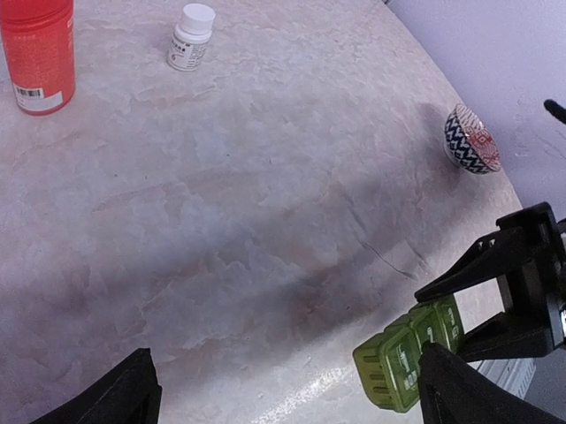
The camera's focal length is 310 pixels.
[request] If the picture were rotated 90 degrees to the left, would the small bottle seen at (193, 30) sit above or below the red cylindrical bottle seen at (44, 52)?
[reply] above
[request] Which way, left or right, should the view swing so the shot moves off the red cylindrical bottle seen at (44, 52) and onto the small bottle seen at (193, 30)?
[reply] right
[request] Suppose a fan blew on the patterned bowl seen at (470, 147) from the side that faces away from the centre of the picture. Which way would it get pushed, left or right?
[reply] left
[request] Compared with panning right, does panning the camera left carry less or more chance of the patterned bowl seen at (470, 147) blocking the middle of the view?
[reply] less
